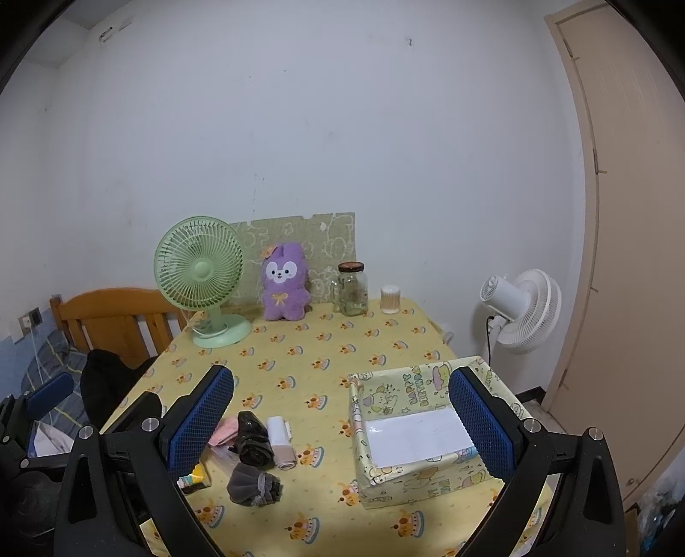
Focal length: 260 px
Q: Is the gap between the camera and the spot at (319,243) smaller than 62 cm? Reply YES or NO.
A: NO
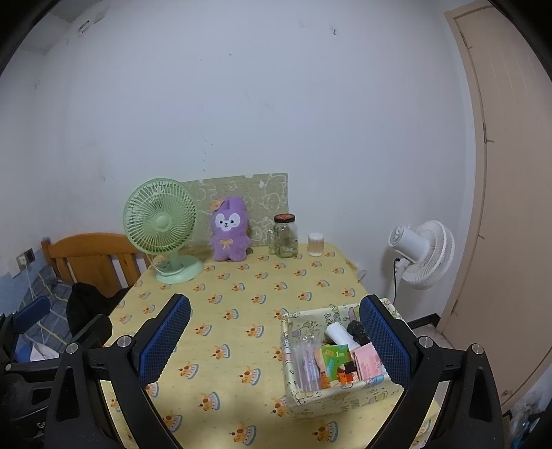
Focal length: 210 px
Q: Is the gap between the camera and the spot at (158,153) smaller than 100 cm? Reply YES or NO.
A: YES
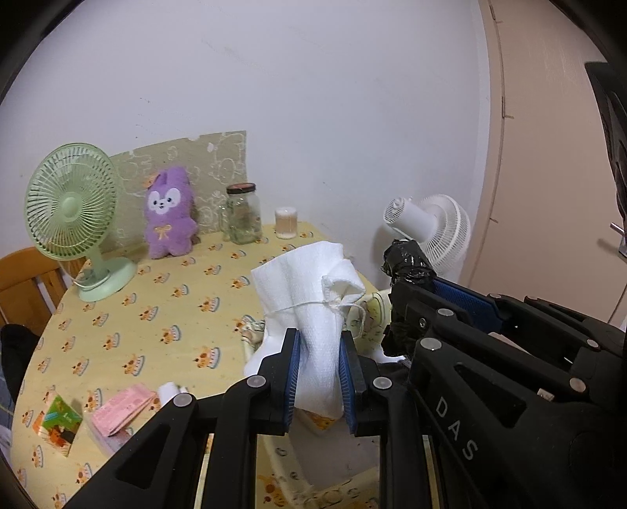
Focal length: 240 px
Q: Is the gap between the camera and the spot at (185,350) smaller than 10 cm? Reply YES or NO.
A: NO
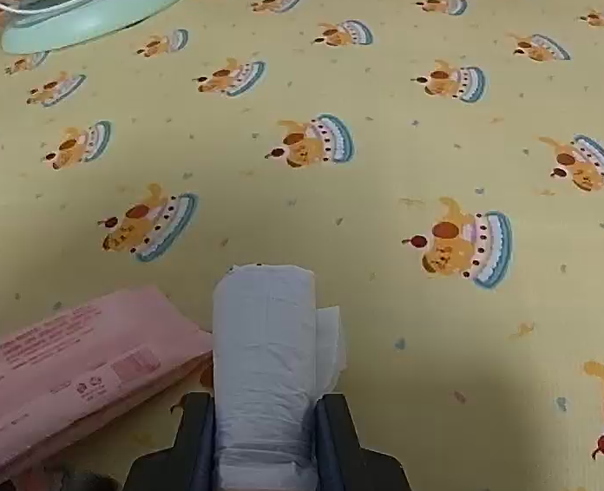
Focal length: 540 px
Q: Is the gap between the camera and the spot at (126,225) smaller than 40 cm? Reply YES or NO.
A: YES
